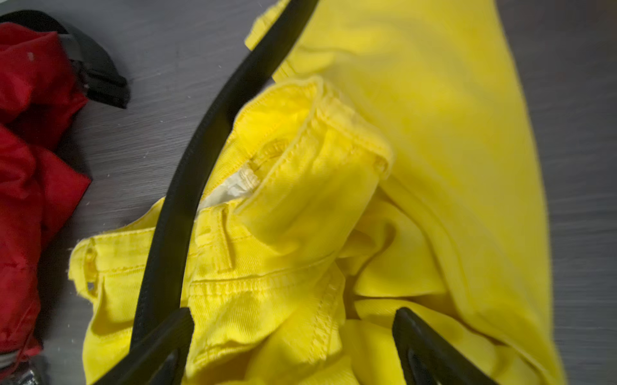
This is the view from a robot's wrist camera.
A string stretched from the spot at pixel (287, 322) to the spot at pixel (405, 338) would measure 3 in.
Going straight from the spot at pixel (202, 114) to the spot at pixel (281, 349) covers 9 in.
Checking the spot at pixel (287, 322) against the spot at pixel (103, 131), the farther from the camera turns out to be the spot at pixel (103, 131).
The estimated depth of the spot at pixel (82, 271) from the camera is 7 in.
The camera sees the spot at pixel (405, 338) at a depth of 4 in.
As the crow flies, the spot at pixel (82, 271) to the spot at pixel (520, 71) is 16 in.
The spot at pixel (202, 114) is at a depth of 10 in.
